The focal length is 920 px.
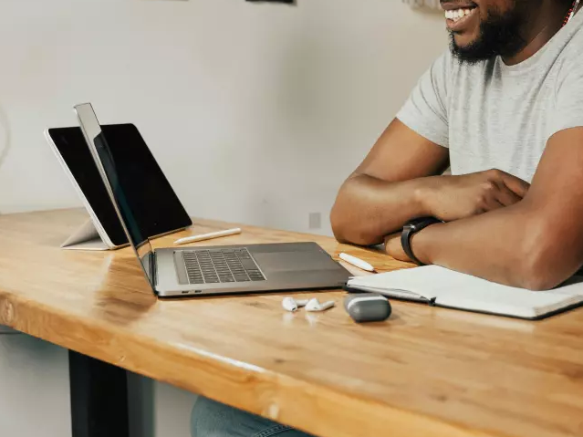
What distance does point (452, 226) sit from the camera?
1.33 m

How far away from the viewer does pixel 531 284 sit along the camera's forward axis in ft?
3.87

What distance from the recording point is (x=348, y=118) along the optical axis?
2.72 meters

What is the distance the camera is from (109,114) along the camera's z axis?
2217 mm

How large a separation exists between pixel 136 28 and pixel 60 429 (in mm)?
953

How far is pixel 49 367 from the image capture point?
7.05 feet

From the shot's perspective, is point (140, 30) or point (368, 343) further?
point (140, 30)

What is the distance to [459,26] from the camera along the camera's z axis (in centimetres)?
164

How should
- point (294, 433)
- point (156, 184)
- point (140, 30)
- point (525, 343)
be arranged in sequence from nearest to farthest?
point (525, 343), point (294, 433), point (156, 184), point (140, 30)

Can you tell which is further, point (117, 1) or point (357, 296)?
point (117, 1)

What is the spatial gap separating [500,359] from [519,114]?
818mm

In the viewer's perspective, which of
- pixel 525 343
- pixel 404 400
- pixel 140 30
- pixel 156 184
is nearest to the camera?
pixel 404 400

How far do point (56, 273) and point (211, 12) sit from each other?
1130 mm

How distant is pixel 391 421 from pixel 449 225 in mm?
604

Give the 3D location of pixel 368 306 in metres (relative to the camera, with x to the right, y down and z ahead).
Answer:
(0.09, 0.10, 1.05)

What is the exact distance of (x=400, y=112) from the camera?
73.7 inches

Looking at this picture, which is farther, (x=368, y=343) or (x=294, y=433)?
(x=294, y=433)

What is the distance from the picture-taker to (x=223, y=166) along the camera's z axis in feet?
7.99

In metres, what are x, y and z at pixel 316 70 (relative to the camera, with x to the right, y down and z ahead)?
(0.07, -0.42, 2.62)

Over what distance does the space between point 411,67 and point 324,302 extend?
6.07 feet

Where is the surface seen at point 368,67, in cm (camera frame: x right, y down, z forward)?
(23, -46, 276)

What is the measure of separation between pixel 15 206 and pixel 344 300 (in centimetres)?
120

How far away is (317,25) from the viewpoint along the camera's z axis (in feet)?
8.55
